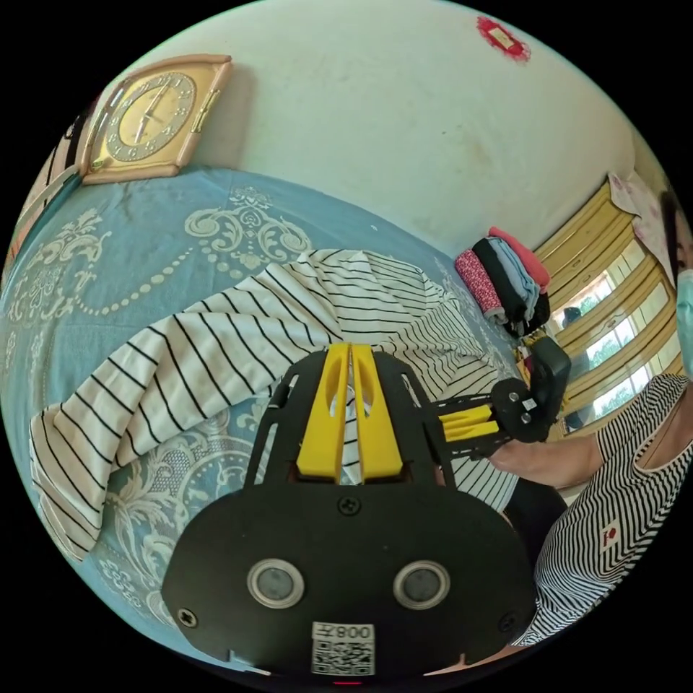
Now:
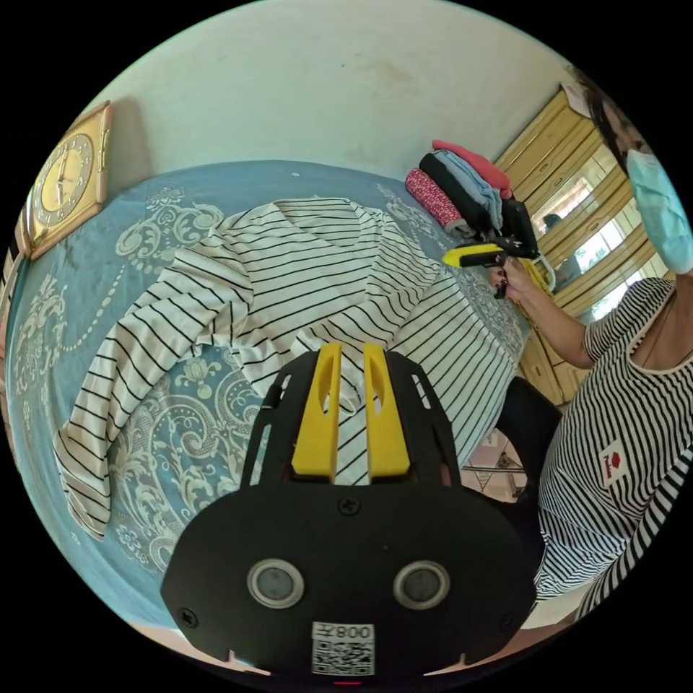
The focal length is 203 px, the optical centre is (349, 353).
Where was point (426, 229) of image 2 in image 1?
[471, 312]
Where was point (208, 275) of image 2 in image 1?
[300, 306]
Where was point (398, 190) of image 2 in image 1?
[449, 268]
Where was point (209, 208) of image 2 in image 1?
[297, 230]
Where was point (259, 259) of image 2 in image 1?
[347, 307]
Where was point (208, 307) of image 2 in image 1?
[296, 343]
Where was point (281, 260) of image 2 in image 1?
[367, 315]
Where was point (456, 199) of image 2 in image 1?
[500, 287]
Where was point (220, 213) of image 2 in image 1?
[308, 240]
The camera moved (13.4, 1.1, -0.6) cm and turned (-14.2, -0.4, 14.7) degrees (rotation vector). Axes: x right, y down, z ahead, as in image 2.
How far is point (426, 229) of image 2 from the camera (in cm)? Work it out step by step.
In image 1: (471, 312)
Lens distortion: too large to triangulate
Depth ≈ 69.0 cm
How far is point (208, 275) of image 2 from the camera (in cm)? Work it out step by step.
In image 1: (300, 306)
Lens distortion: too large to triangulate
Depth ≈ 27.1 cm
